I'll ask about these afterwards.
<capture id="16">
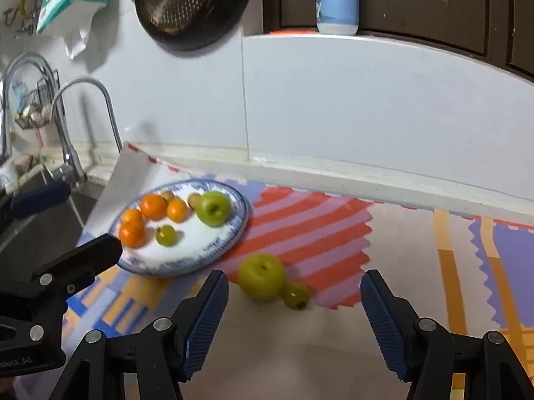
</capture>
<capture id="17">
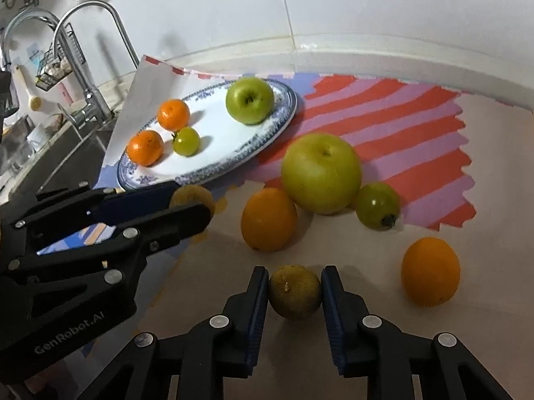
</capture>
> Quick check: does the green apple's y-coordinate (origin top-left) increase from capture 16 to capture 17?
no
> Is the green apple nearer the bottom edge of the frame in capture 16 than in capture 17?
yes
